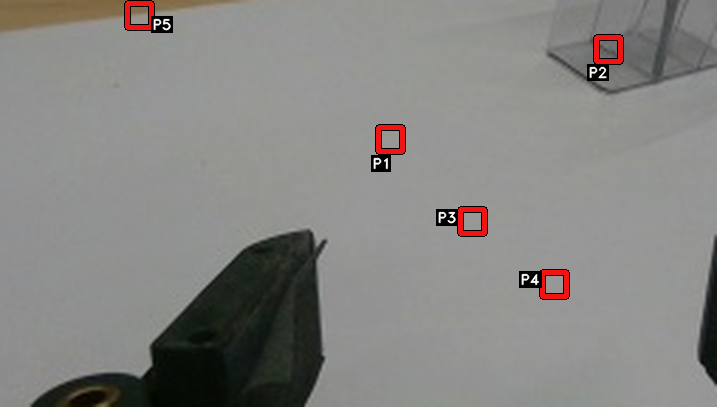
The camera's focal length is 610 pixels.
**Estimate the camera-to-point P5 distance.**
0.389 metres.

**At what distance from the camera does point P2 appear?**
0.347 metres.

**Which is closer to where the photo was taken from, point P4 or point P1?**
Point P4.

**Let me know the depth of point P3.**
0.254 metres.

